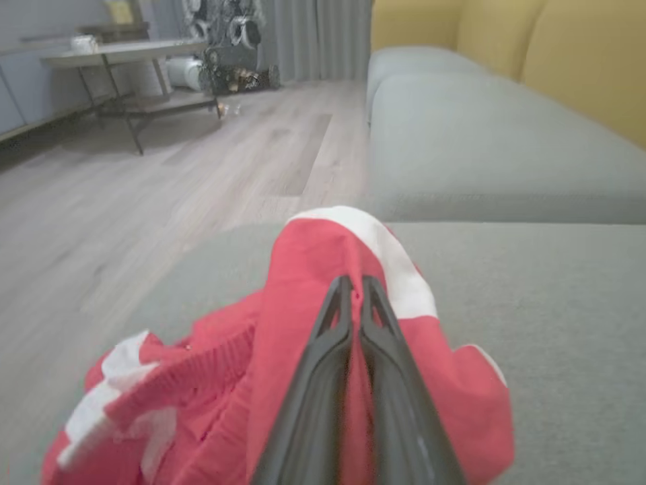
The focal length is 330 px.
Operator: What's the distance to pixel 1,131 from the camera position? [m] A rough figure will do. Leave out the unit.
Robot: 1.6
Operator: Find a side table. Give the pixel, then the depth in m.
Robot: 126,54, 1.5 m
